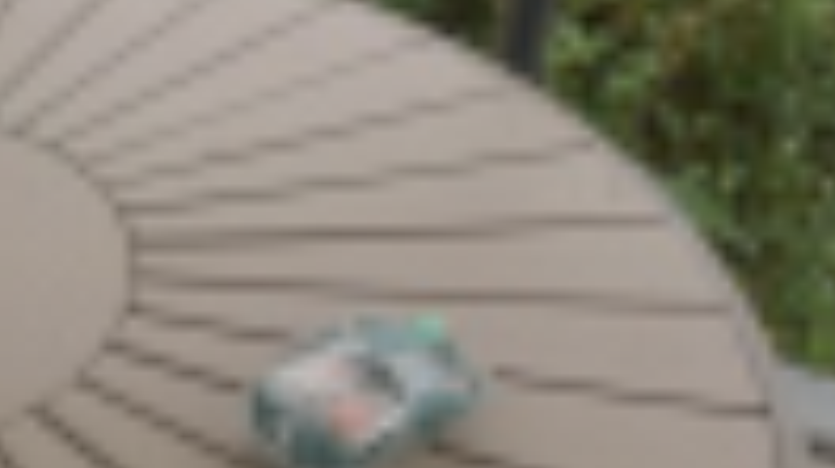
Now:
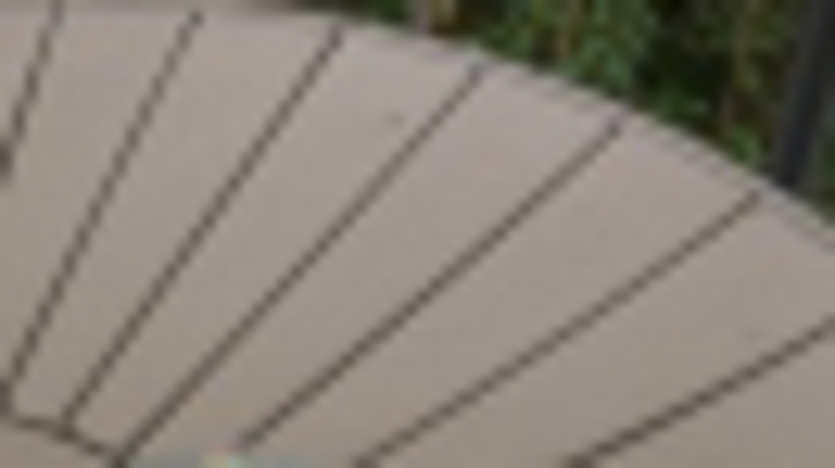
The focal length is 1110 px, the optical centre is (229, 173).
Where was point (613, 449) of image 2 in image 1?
[319, 139]
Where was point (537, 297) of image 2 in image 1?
[274, 74]
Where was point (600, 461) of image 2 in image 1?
[311, 143]
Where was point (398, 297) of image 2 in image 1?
[185, 71]
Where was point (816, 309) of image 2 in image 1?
[463, 91]
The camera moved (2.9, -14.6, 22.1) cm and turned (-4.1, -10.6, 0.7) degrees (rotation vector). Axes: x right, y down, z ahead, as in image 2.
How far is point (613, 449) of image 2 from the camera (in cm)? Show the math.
Same point in image 1: (319, 139)
Lens distortion: too large to triangulate
Depth by eye ≈ 32.6 cm
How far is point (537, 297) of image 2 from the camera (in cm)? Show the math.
Same point in image 1: (274, 74)
Lens distortion: too large to triangulate
Depth by eye ≈ 38.4 cm
